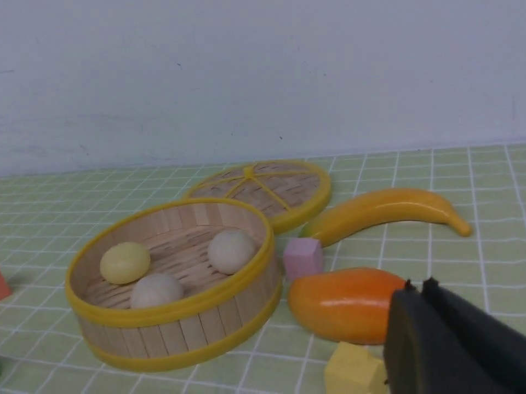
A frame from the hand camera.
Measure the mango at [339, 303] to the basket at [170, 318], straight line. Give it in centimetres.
14.8 centimetres
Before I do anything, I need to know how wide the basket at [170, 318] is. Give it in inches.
8.0 inches
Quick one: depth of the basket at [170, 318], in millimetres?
439 millimetres
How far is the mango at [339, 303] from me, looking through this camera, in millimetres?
426 millimetres
